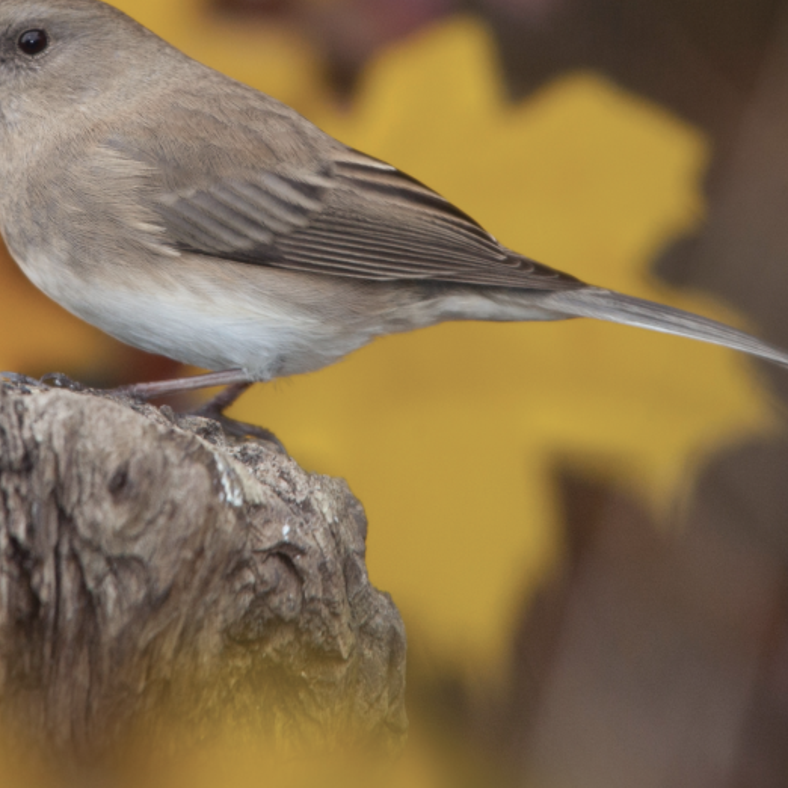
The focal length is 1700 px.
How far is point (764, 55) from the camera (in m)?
0.305
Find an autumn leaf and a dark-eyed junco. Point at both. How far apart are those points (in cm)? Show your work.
Autumn leaf: pixel (517, 384), depth ~ 28.9 cm
Dark-eyed junco: pixel (225, 206), depth ~ 27.2 cm
Offset across the image ~ 5.8 cm
Depth offset = 28.9 - 27.2 = 1.7 cm
Straight-line distance = sqrt(offset across the image**2 + depth offset**2) = sqrt(5.8**2 + 1.7**2) = 6.0 cm
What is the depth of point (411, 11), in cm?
28.6
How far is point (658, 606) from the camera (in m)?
0.304
